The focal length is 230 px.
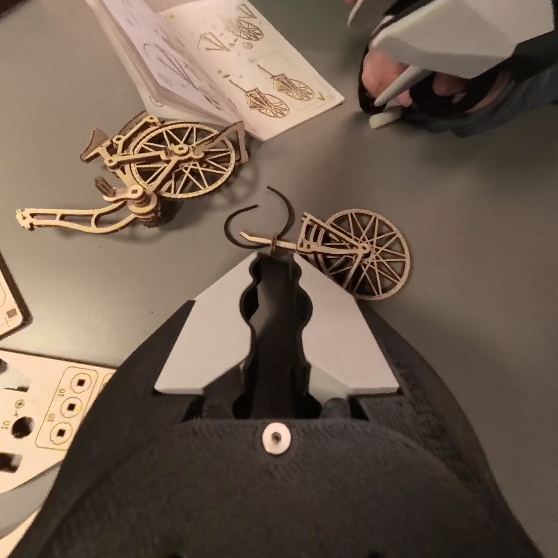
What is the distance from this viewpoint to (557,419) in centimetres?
14.7

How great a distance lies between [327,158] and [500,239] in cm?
14.9

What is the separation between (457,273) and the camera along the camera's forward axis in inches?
6.67

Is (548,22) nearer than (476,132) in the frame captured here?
Yes

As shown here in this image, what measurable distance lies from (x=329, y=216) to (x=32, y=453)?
0.676ft

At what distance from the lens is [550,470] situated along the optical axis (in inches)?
5.41

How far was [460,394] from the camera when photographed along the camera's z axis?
144 millimetres

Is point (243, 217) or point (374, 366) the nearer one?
point (374, 366)

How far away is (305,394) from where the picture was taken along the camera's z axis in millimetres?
133

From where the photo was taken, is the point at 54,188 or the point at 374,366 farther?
the point at 54,188

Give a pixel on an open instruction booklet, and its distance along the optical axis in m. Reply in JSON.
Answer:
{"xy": [241, 60], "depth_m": 0.205}

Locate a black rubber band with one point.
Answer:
(227,228)

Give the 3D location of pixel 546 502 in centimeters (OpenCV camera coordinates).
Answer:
(15.1, 12.6, 13.2)

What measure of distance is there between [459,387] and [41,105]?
342 millimetres

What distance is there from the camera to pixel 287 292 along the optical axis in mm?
150

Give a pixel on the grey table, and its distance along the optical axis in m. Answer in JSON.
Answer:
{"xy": [453, 211], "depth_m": 0.185}

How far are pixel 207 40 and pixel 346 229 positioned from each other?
0.690ft

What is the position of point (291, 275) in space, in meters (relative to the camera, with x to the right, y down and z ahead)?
(0.008, -0.002, 0.146)

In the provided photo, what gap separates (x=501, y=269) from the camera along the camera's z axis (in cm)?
17.5

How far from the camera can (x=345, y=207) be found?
17.5 cm
